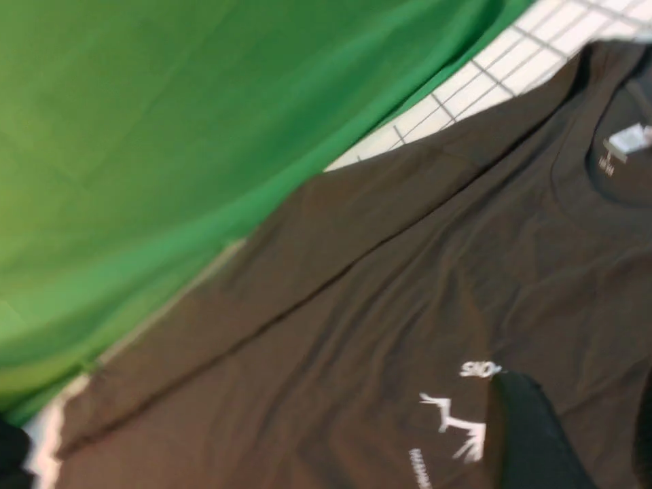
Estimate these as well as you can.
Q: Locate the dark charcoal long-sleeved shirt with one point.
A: (x=388, y=271)
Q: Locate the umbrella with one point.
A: not in the image
